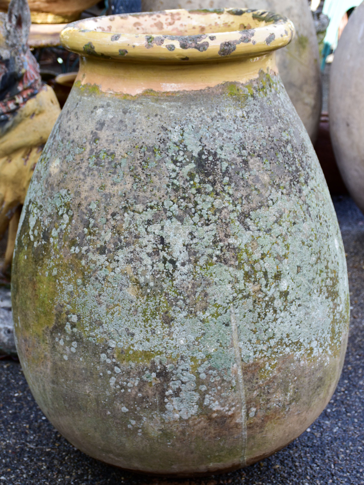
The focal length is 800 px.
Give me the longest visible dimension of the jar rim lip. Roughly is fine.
0.4 m
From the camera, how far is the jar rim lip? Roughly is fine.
1.4 m
